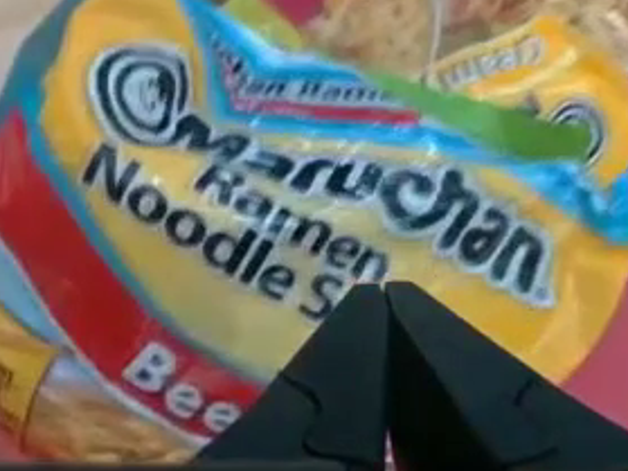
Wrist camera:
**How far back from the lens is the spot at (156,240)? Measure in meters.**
It's about 0.121 m away.

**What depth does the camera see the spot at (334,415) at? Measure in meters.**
I'd estimate 0.067 m.

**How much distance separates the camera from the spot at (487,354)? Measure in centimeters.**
Roughly 8.0 cm from the viewpoint.

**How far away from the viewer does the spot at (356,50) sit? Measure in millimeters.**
Around 217 mm.

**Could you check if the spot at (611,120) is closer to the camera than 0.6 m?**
Yes

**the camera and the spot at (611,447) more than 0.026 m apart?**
Yes

